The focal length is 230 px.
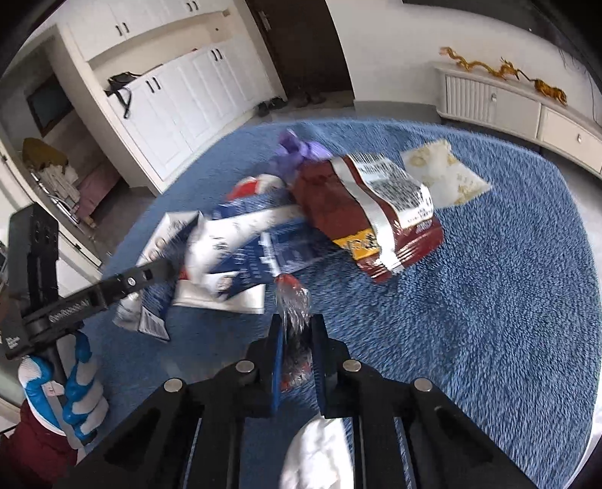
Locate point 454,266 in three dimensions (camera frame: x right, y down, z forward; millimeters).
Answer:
(104, 13, 134)

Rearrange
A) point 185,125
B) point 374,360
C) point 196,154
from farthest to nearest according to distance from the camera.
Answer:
point 196,154, point 185,125, point 374,360

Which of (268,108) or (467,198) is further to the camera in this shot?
(268,108)

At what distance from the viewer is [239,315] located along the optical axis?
161mm

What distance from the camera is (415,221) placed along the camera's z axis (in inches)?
5.18

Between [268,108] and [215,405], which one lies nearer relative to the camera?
[215,405]

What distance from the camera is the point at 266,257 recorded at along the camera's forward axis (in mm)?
134

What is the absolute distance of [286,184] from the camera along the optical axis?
0.19 meters

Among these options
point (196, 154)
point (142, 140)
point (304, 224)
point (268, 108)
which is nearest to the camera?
point (304, 224)

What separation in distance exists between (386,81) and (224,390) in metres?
1.71

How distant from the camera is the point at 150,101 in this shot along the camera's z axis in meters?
1.18

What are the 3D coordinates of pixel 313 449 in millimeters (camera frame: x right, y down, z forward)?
(7, 95, 78)

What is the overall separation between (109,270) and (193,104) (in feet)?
5.94

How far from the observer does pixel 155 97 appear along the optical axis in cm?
120.1

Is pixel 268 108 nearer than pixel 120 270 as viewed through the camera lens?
No

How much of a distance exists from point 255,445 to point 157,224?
0.986 ft

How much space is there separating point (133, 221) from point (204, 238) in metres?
1.89

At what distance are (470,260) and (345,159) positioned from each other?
0.12 meters

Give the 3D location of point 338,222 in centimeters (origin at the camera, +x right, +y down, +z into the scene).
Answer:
(2.1, -1.3, 13.2)

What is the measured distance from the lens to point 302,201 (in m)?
0.15

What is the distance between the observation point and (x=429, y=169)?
0.16 metres

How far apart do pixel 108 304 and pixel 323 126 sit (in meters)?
0.34

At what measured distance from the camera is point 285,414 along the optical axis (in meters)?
0.11
